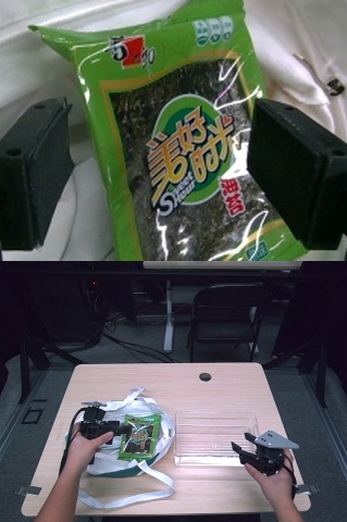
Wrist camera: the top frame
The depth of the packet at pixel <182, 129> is 149 millimeters.
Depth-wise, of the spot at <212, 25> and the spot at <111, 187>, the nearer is the spot at <111, 187>.
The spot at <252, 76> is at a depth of 174 millimeters.
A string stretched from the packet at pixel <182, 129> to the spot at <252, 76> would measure 52 millimeters.
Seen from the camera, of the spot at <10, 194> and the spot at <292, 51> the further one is the spot at <292, 51>.
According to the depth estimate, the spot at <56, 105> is 104 millimeters from the camera.
